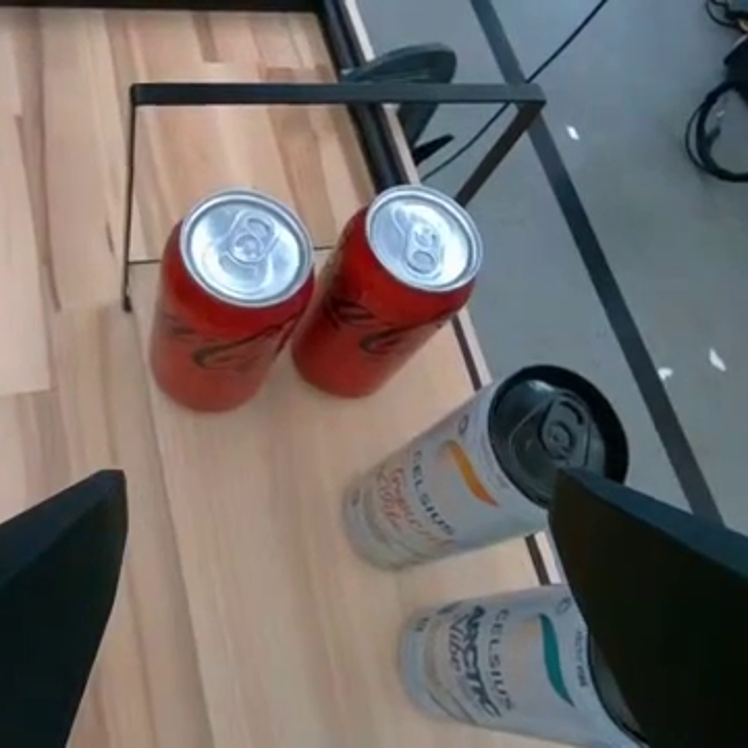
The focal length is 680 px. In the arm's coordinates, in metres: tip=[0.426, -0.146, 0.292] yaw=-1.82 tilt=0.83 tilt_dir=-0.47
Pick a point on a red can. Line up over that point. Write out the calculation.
Red can: at (402, 271)
Spot straight below the gripper: (188, 629)
Error right in the image ≈ 0.069 m
Error up in the image ≈ 0.134 m
Image right, in the arm's axes = (cos(yaw), sin(yaw)) = (cos(-1.82), sin(-1.82)) = (-0.247, -0.969)
Image up, in the arm's axes = (-sin(yaw), cos(yaw)) = (0.969, -0.247)
Move = error right × image right + error up × image up = 0.069 × (-0.247, -0.969) + 0.134 × (0.969, -0.247) = (0.113, -0.100) m
New position = tip + move = (0.426, -0.146) + (0.113, -0.100) = (0.539, -0.246) m
Length of the move = √(0.113² + (-0.100)²) = 0.151 m
Lined up already (within 0.02 m)? 0.151 ≥ 0.02, so no
